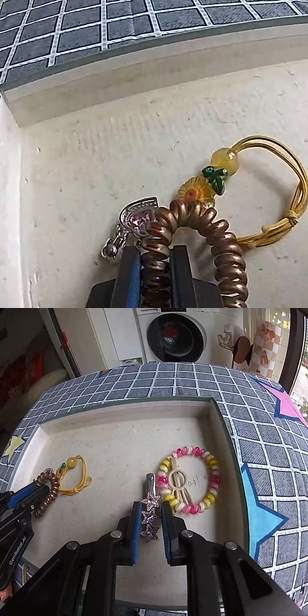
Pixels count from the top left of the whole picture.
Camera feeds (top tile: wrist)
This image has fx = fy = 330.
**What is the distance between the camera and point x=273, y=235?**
~12.6 centimeters

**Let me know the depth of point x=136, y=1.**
~29.0 centimeters

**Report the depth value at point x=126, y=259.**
~10.4 centimeters

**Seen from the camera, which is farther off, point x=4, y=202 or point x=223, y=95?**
Point x=223, y=95

